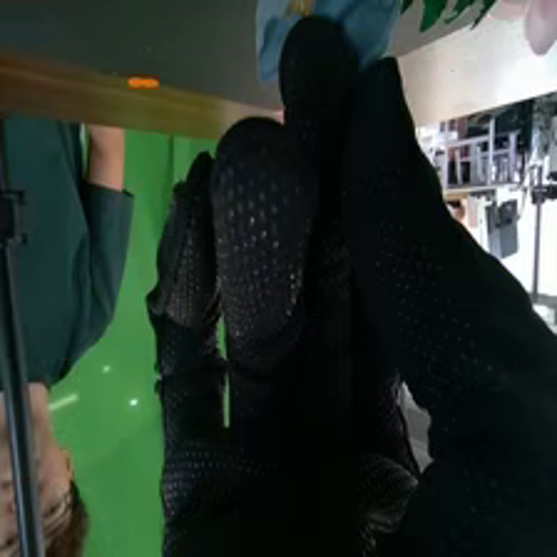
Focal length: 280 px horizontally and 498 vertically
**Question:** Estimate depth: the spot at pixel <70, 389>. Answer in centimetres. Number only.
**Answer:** 100.0

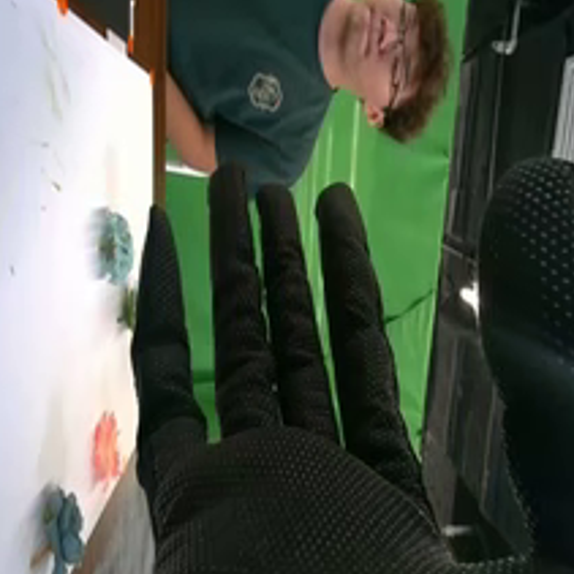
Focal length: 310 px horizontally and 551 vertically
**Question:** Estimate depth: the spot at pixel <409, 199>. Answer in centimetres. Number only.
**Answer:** 146.7

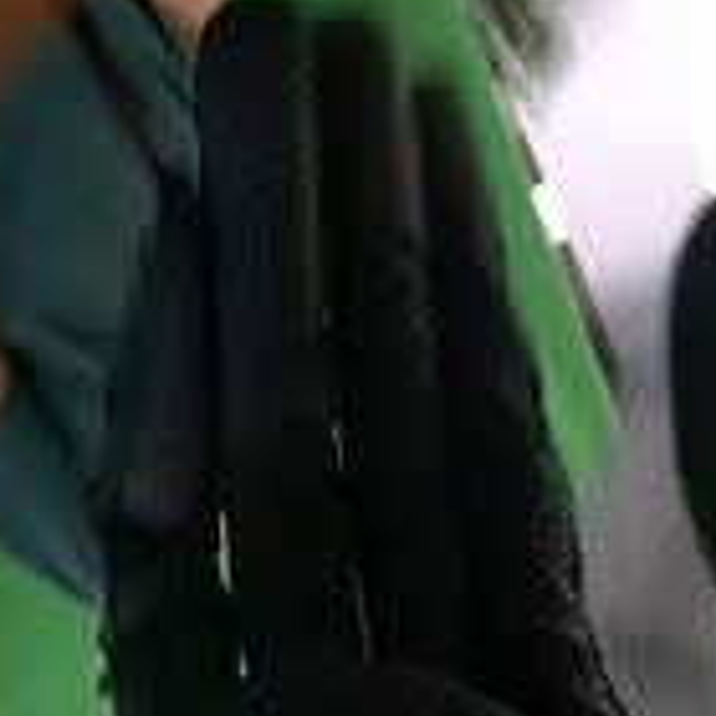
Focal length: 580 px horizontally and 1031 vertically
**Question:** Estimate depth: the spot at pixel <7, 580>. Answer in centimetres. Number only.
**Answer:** 117.0

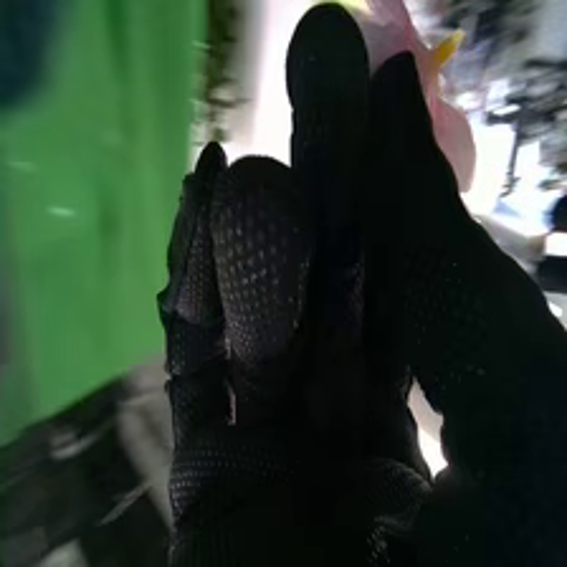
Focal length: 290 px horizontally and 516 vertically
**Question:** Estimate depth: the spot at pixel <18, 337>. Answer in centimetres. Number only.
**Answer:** 100.5

